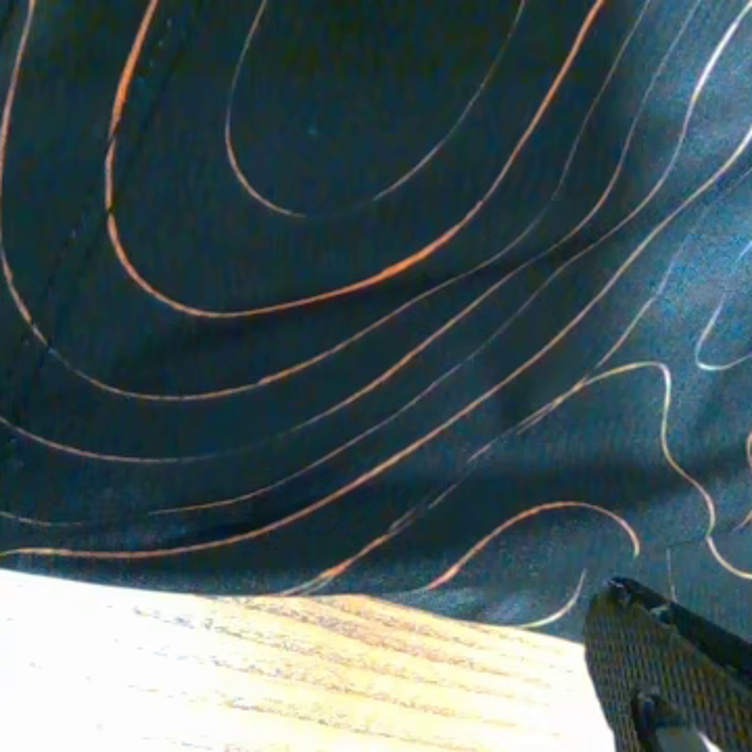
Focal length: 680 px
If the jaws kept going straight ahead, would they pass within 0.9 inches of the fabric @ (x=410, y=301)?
No.
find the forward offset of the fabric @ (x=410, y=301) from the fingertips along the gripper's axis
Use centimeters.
3.0
